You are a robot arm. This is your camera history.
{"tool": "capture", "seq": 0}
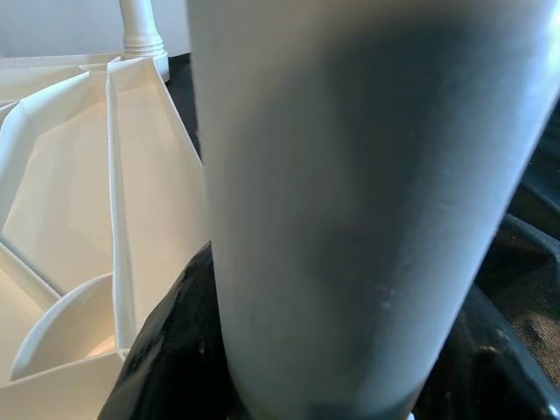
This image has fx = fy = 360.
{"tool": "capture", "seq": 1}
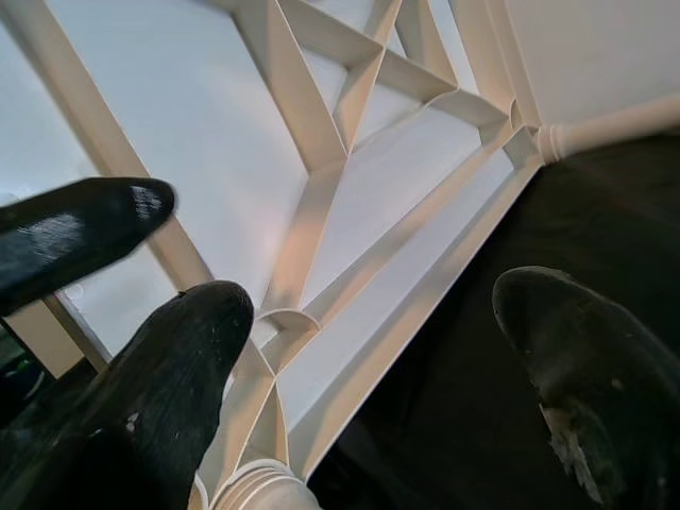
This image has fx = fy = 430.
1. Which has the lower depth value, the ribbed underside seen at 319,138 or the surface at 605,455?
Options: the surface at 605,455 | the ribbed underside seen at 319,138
the surface at 605,455
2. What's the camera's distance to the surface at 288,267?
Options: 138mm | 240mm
240mm
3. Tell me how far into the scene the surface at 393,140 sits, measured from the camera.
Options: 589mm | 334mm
334mm
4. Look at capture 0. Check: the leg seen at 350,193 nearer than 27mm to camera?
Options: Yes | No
No
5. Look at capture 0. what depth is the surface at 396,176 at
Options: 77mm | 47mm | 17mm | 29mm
47mm
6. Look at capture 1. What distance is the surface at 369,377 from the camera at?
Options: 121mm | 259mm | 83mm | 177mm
259mm
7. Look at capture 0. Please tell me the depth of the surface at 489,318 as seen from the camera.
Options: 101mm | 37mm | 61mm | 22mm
61mm
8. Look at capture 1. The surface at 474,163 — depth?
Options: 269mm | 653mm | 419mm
419mm
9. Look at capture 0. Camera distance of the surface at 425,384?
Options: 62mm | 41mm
62mm
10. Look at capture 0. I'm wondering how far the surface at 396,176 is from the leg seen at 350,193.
7mm
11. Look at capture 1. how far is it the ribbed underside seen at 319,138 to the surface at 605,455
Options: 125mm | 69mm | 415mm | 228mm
228mm
